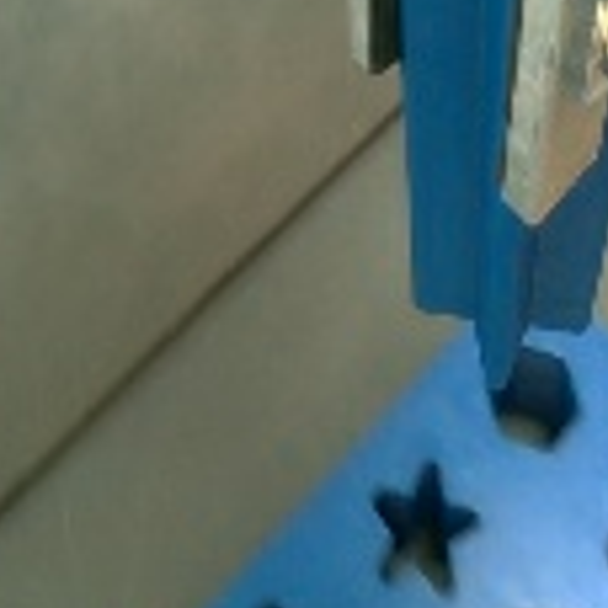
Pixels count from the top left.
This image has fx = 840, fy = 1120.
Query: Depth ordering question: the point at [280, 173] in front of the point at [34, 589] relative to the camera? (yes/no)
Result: No
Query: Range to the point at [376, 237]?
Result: ~47.8 cm
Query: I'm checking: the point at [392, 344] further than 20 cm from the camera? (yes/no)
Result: Yes
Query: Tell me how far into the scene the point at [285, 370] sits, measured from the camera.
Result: ~44.5 cm
